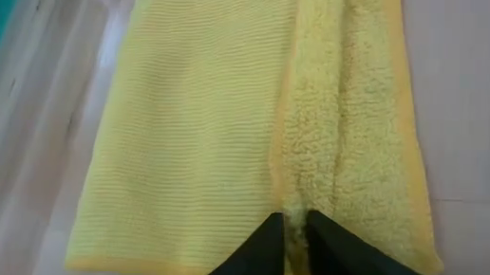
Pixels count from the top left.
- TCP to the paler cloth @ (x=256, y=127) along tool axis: 34 millimeters
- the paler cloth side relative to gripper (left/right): left
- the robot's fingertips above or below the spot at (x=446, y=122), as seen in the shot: below
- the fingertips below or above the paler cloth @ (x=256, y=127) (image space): below
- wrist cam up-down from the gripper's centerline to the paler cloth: up by 28 millimeters
